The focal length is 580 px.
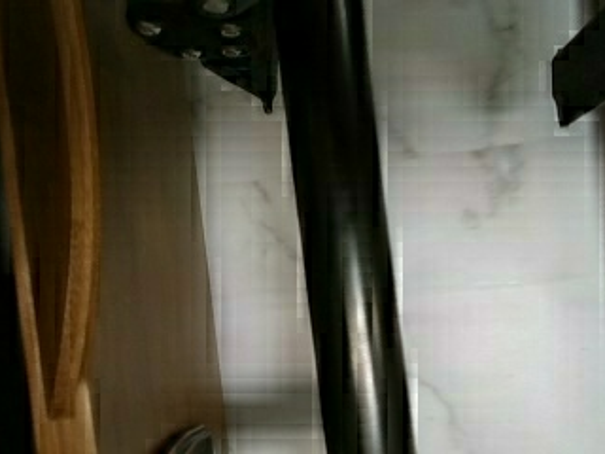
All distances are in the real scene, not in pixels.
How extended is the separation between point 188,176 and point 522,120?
4.79 inches

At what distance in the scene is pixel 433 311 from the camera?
215 mm

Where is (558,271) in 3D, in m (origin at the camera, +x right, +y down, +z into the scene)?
(0.091, 0.016, 0.210)

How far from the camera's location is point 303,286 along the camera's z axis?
0.722 feet

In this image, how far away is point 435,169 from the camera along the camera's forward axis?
214 mm

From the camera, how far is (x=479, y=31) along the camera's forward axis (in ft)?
0.69

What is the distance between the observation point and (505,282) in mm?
212

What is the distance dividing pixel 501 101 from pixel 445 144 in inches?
0.98

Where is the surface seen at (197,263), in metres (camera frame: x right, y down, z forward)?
(-0.038, 0.013, 0.210)

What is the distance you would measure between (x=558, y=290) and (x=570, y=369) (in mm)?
29

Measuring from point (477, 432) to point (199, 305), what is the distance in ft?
0.36

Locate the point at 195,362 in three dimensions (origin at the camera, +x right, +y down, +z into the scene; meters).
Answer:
(-0.036, 0.045, 0.194)

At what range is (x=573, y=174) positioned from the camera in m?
0.21

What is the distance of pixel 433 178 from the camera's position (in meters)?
0.21

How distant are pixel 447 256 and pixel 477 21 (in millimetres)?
86

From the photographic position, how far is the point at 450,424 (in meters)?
0.22

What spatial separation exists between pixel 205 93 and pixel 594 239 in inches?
5.97

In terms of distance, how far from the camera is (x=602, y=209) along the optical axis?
0.21 m
